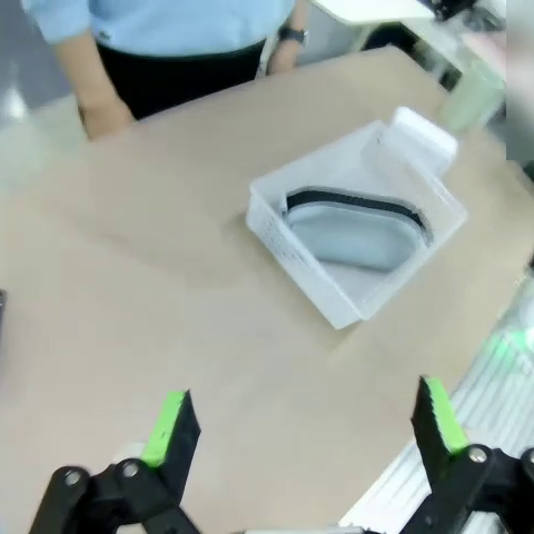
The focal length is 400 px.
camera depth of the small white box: 62.8 cm.
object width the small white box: 21.4 cm.
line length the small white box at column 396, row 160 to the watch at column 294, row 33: 36.9 cm.
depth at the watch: 74.1 cm.
